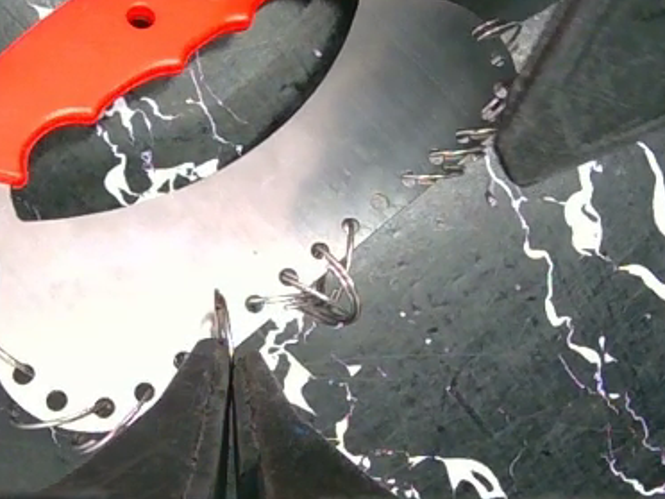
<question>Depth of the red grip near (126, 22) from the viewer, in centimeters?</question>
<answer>17.7</answer>
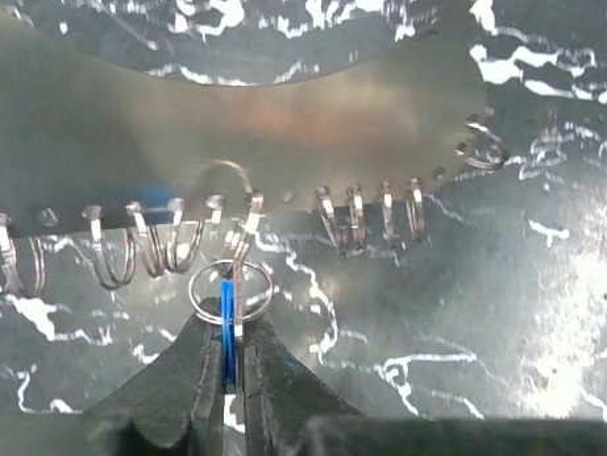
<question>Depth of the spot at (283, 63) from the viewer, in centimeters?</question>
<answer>29.7</answer>
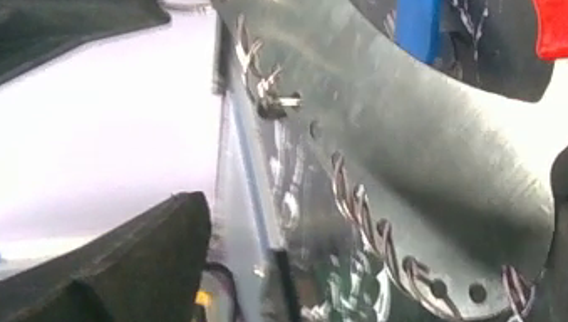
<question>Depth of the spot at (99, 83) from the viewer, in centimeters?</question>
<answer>63.4</answer>
